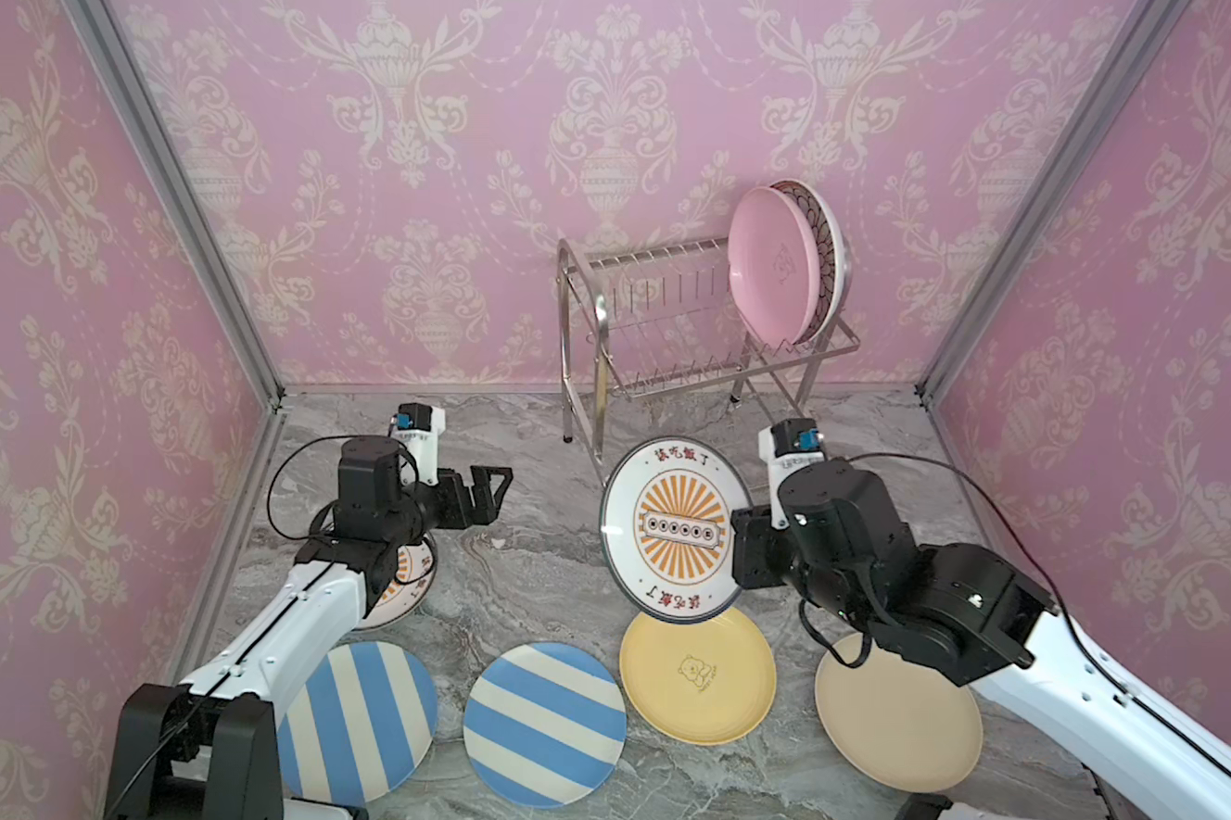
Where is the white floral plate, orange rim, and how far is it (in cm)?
(831, 242), 76.8 cm
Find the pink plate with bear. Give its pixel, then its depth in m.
(760, 244), 0.905 m
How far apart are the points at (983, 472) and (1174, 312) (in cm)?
39.9
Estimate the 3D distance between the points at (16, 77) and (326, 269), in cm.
42.4
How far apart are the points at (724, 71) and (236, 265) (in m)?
0.769
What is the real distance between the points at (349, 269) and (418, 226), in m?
0.141
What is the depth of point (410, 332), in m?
1.179
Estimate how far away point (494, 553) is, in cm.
102.2
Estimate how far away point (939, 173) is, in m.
0.958
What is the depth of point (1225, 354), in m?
0.726
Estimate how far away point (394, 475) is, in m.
0.695
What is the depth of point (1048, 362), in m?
0.983
